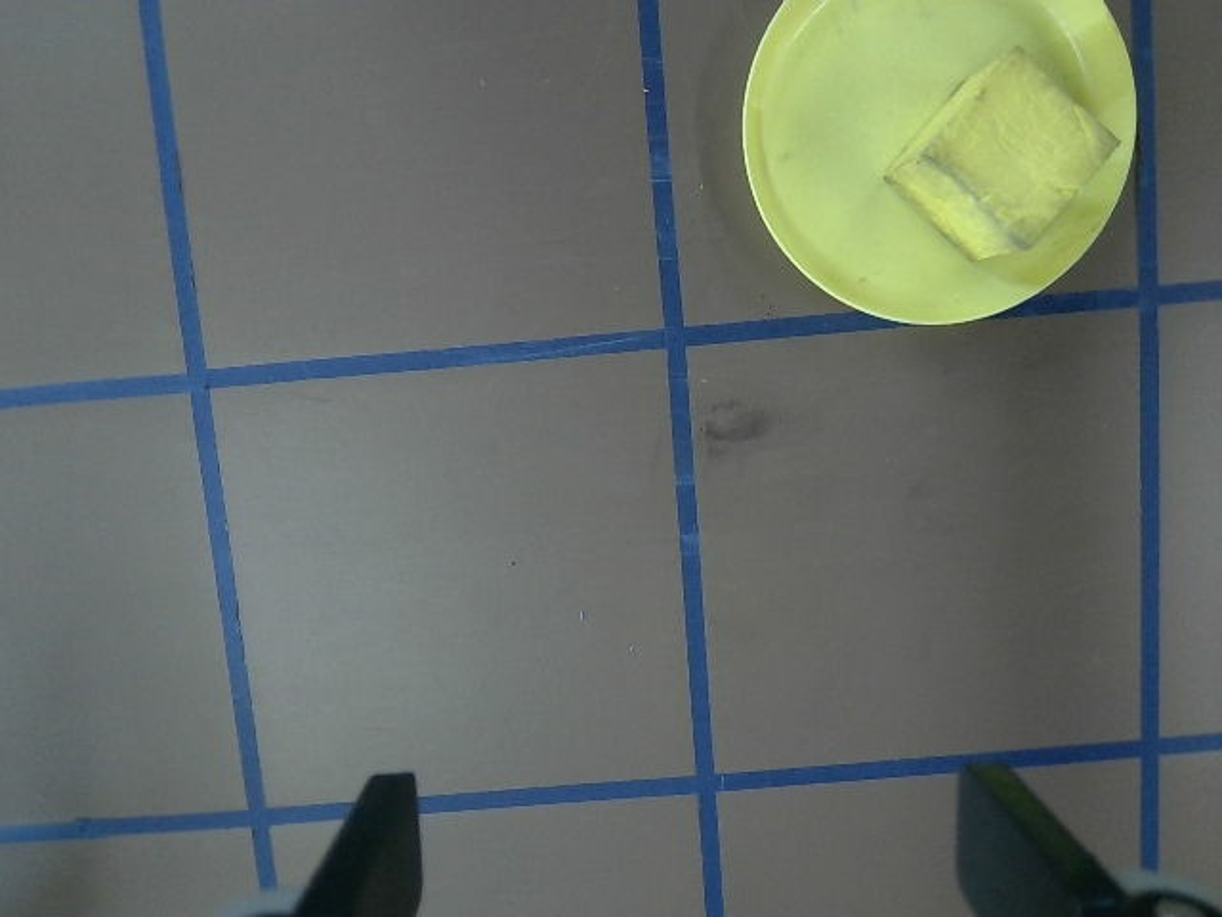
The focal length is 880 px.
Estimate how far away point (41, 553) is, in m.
0.457
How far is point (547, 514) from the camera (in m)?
0.453
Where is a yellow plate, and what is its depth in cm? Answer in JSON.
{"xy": [850, 75], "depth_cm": 42.1}
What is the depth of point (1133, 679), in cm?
46.3
